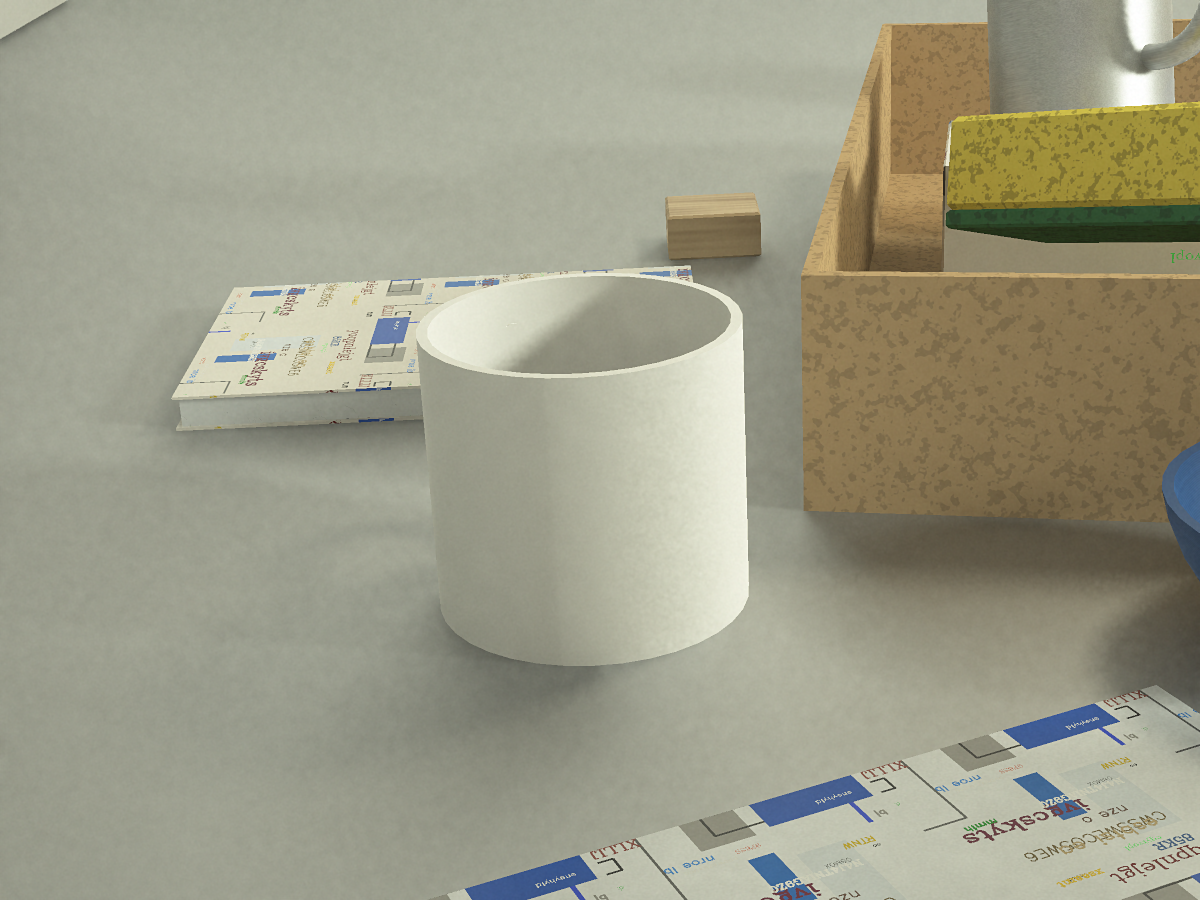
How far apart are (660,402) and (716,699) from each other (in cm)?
7.6

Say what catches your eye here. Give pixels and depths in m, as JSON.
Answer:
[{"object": "mug", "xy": [587, 465], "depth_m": 0.489}]

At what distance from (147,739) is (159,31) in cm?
106.5

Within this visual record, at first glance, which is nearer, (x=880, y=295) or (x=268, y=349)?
(x=880, y=295)

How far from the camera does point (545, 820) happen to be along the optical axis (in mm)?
444

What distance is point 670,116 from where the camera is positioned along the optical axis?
1106 mm

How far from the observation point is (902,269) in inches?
31.77

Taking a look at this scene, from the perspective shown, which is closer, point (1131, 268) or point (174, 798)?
point (174, 798)

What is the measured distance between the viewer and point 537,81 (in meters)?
1.22

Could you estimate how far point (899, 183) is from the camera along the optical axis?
93.4 cm

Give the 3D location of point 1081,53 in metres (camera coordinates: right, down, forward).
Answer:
(0.182, -0.150, 0.739)

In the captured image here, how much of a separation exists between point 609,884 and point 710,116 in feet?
2.43

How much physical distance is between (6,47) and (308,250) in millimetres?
648

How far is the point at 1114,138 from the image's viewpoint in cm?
60.5

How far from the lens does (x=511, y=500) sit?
1.633 feet

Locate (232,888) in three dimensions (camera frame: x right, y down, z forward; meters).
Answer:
(-0.080, 0.096, 0.426)

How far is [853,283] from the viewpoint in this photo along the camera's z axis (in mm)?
565

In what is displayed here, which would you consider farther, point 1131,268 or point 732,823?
point 1131,268
